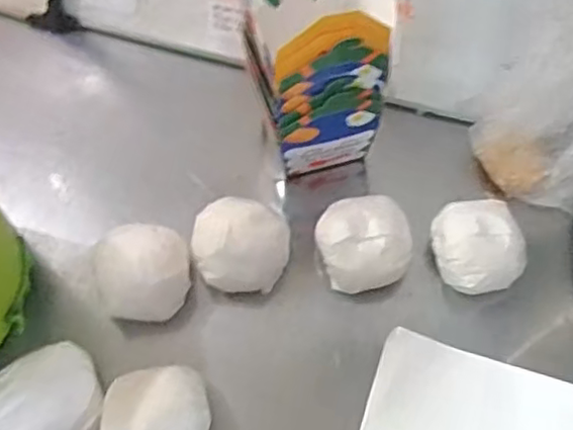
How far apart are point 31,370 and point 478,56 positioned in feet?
1.579

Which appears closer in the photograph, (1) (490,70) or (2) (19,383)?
(2) (19,383)

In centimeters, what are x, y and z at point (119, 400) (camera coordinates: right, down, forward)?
(-12.4, 13.9, 51.9)

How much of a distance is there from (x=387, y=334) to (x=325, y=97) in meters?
0.216

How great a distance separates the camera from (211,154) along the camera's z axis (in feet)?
2.578

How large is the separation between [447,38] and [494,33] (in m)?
0.047

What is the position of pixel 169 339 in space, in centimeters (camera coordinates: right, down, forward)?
(-10.4, 11.1, 60.9)

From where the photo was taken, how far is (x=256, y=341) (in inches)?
23.51

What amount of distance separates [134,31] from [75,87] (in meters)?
0.108

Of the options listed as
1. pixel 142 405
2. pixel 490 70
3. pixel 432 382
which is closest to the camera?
pixel 142 405

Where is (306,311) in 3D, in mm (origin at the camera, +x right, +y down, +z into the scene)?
(20, 88, 611)

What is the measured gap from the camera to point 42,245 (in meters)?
0.633

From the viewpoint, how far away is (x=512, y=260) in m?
0.567

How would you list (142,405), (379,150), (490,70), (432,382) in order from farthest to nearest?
(379,150) → (490,70) → (432,382) → (142,405)

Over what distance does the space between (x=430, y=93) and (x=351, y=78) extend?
173mm

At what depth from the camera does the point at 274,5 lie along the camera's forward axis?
1.917ft

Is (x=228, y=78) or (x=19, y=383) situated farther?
(x=228, y=78)

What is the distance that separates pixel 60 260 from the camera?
2.080ft

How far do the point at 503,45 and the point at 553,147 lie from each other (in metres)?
0.110

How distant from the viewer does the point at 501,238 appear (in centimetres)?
56.7

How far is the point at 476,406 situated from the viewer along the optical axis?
55.1 cm

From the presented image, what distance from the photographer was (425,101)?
685 mm

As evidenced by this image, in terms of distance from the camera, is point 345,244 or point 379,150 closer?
point 345,244
